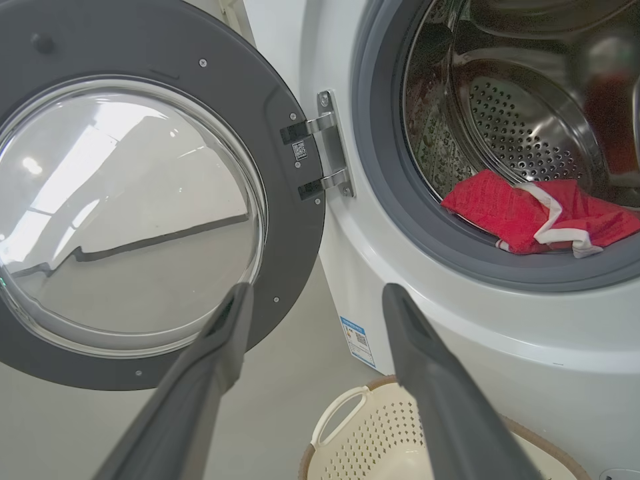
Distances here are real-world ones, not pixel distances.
What's the straight distance from the spot at pixel x=576, y=355 over to the spot at pixel x=637, y=268?
Answer: approx 4.3 inches
The spot at pixel x=435, y=217 — depth?
Answer: Roughly 16.0 inches.
What depth does the camera see the spot at pixel x=237, y=80 at?
Answer: 13.1 inches.
distance from camera to the spot at pixel x=564, y=289?
Answer: Around 11.8 inches.
What is the distance between the camera and the spot at pixel x=637, y=268?
Answer: I'd say 9.8 inches.
Tell me: the spot at pixel x=576, y=355 or the spot at pixel x=120, y=381, which is nearer the camera?
Answer: It looks like the spot at pixel x=576, y=355 is nearer.
How far is the spot at pixel x=65, y=114 from me, looking through this camera?
Answer: Estimated at 11.2 inches.
